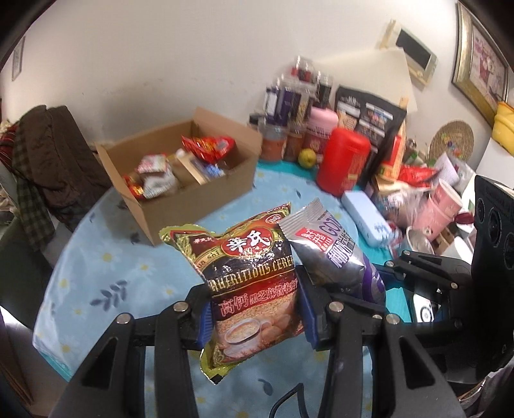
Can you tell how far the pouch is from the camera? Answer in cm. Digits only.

9.8

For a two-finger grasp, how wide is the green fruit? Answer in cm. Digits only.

5.4

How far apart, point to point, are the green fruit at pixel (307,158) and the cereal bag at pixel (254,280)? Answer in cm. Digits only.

47.2

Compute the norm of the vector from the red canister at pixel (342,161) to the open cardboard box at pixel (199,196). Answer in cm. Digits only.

30.4

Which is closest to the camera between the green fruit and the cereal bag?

cereal bag

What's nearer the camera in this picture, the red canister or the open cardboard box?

open cardboard box

